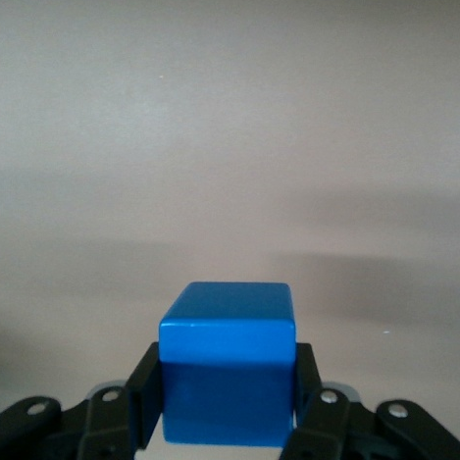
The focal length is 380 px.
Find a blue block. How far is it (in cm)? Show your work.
Pixel: (228, 364)
Edges: (161, 364), (294, 364)
Size in the image = 294 − 161 = 133 px
Actual size ≈ 4.7 cm
Depth = focal length × actual size / size in the image = 380 × 4.7 / 133 = 13.4 cm
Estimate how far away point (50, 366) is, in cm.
37.6
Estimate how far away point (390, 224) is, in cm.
31.5
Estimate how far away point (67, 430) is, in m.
0.107
